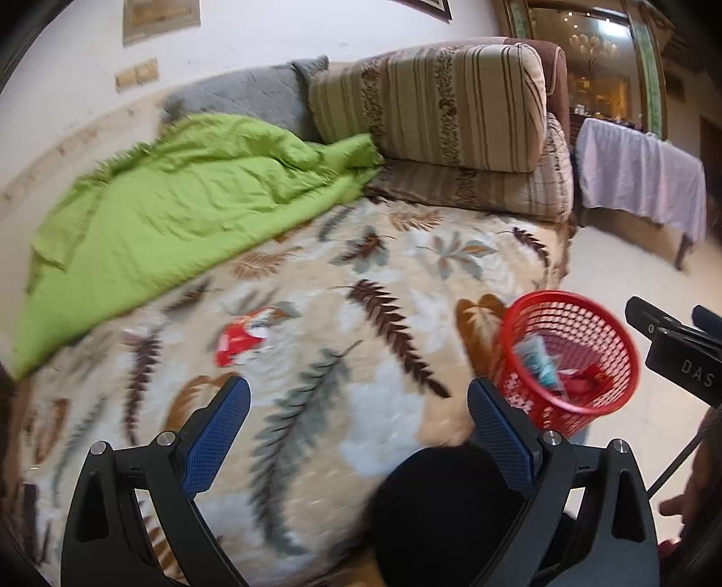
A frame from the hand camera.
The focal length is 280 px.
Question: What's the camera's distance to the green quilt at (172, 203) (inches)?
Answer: Roughly 22.8in from the viewpoint.

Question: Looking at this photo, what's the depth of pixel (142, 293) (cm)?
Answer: I'd say 48.7cm.

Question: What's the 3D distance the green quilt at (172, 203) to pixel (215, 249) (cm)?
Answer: About 20.9cm, straight-line.

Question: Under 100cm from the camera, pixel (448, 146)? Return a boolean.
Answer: true

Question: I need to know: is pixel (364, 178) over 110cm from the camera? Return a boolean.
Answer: false

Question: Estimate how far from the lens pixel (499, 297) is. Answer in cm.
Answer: Close to 37.3cm.

